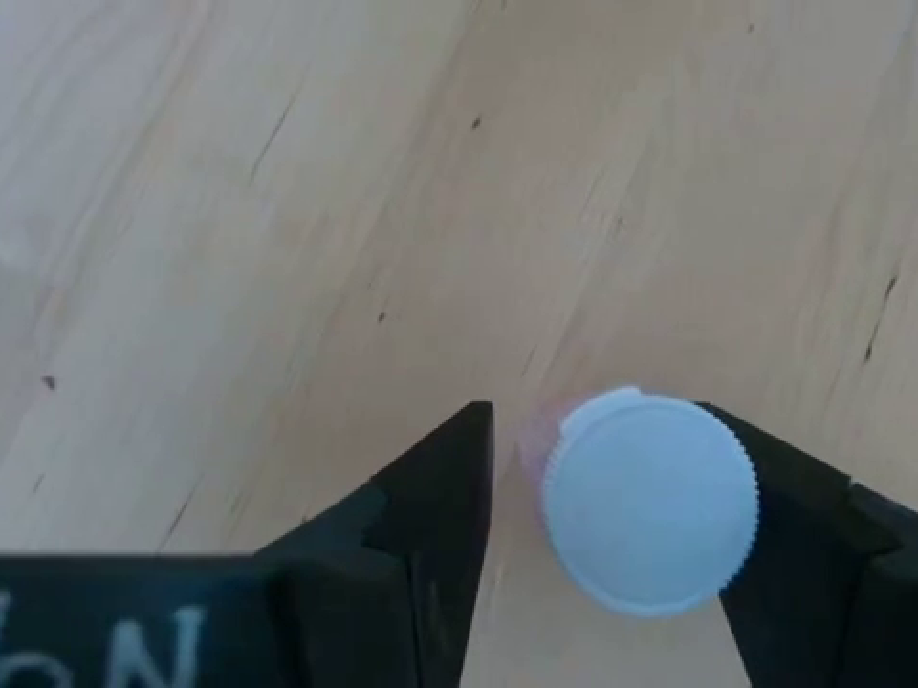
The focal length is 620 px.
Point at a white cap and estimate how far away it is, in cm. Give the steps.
Location: (651, 490)
Edge pixels: (623, 612), (676, 399)
Span in pixels = √((676 − 623)² + (612 − 399)²) = 219 px
Real span ≈ 2.6 cm
Distance = focal length × real span / span in pixels = 620 × 2.6 / 219 = 7.4 cm
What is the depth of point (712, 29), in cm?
14.3
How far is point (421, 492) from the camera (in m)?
0.074
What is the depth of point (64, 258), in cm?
12.5
